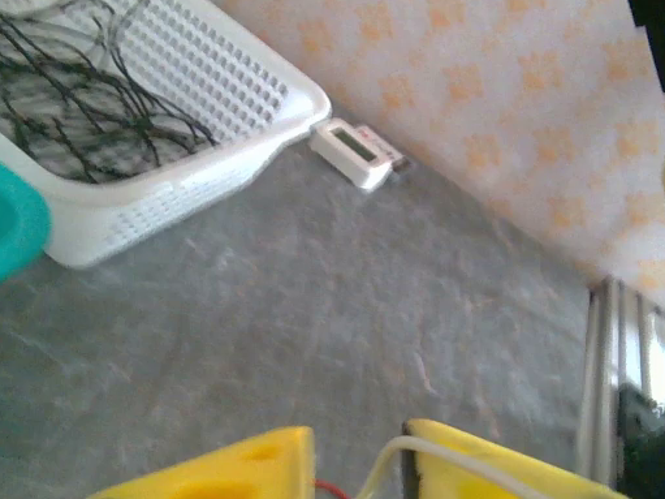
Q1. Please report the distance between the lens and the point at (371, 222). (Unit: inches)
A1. 20.8

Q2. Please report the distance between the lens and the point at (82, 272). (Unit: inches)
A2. 13.6

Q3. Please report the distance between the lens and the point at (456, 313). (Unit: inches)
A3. 19.1

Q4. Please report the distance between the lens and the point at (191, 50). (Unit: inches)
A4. 18.6

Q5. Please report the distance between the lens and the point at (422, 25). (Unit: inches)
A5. 25.8

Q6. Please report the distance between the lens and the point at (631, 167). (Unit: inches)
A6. 24.3

